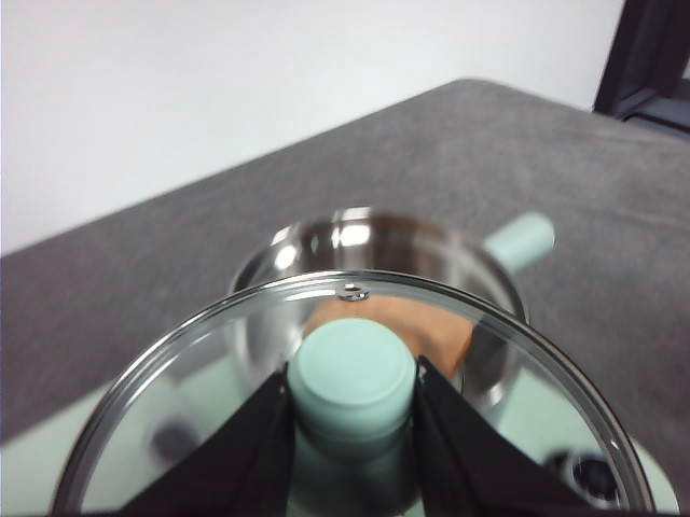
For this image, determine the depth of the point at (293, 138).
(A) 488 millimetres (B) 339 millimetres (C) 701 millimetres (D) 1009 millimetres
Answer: (C)
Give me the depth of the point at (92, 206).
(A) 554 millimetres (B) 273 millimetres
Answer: (A)
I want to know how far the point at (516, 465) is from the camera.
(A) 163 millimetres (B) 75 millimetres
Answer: (B)
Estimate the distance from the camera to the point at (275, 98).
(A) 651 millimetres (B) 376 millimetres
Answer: (A)
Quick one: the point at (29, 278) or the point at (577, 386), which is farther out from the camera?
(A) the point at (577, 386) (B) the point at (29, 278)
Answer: (B)
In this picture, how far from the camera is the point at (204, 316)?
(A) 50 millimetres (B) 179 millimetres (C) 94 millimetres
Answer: (B)
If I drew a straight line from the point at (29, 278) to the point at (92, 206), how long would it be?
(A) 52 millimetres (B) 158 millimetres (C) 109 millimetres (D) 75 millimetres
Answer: (C)
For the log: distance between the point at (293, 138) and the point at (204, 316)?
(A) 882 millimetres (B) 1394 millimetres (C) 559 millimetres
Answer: (C)
